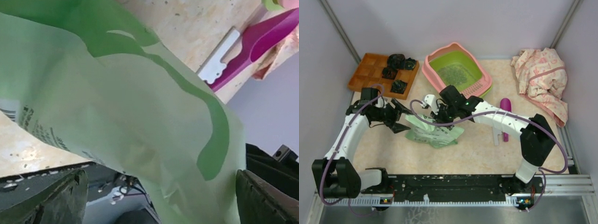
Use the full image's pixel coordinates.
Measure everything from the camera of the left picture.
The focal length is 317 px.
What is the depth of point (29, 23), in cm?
15.2
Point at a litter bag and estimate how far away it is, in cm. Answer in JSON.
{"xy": [123, 120], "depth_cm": 14.1}
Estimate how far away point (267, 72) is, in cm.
81.3
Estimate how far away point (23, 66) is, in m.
0.158
